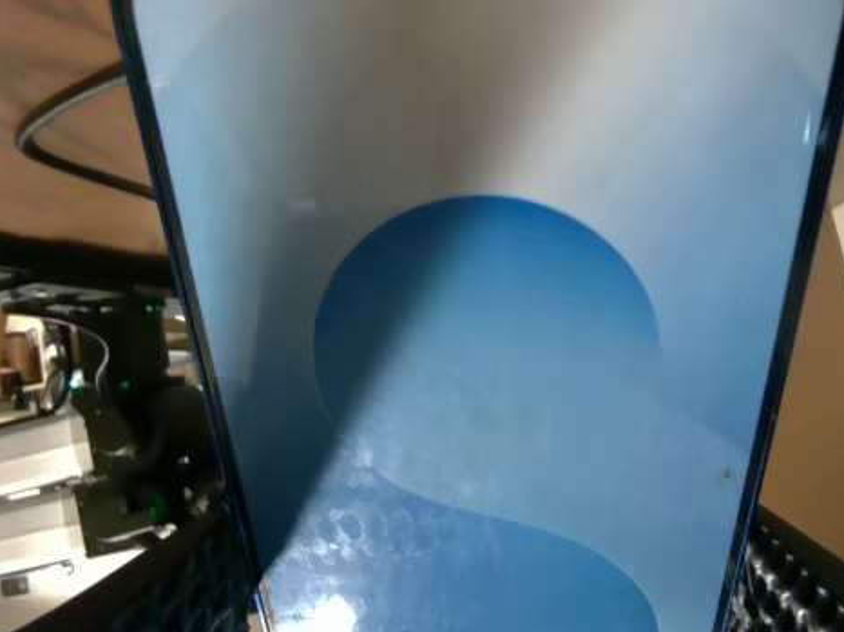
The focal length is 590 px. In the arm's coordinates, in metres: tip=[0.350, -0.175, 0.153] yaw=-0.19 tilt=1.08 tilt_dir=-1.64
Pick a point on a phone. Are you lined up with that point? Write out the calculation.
Phone: at (491, 191)
Where the gripper would land, going straight down: (488, 534)
Offset right in the image ≈ 0.011 m
Offset up in the image ≈ 0.030 m
Image right, in the arm's axes = (cos(yaw), sin(yaw)) = (cos(-0.19), sin(-0.19)) = (0.982, -0.189)
Image up, in the arm's axes = (-sin(yaw), cos(yaw)) = (0.189, 0.982)
Move = offset right × image right + offset up × image up = 0.011 × (0.982, -0.189) + 0.030 × (0.189, 0.982) = (0.016, 0.027) m
Target = tip + move = (0.350, -0.175) + (0.016, 0.027) = (0.366, -0.148) m
Length of the move = √(0.016² + 0.027²) = 0.031 m
Lined up (within 0.02 m)? 0.031 ≥ 0.02, so no
